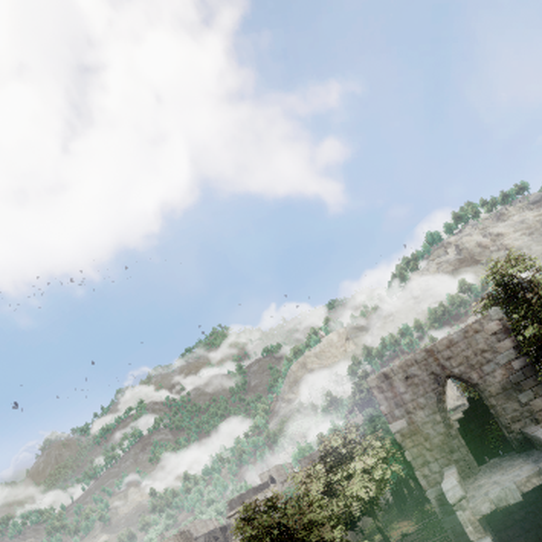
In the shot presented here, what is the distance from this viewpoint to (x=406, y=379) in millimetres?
19405

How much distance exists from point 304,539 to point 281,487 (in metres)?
27.5

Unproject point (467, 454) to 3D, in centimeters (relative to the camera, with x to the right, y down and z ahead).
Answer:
(774, 732, 1780)

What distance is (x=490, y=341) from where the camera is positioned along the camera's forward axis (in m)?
18.8

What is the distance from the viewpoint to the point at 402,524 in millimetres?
38036

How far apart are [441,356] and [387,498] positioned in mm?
45904

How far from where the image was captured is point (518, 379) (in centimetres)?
1796

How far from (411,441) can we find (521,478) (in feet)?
19.9

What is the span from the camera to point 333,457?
98.0 feet

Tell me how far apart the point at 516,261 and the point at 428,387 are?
235 inches

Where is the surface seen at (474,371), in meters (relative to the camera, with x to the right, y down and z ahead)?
(8.10, 4.18, 18.62)

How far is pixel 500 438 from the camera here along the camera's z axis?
20.1 meters

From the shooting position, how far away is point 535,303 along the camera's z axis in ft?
58.4

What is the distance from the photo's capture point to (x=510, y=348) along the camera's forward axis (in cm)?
1840

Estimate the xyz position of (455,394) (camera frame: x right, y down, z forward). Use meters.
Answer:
(23.54, 16.25, 59.11)

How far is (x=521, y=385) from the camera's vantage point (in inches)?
704

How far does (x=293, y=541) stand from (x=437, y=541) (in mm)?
12191
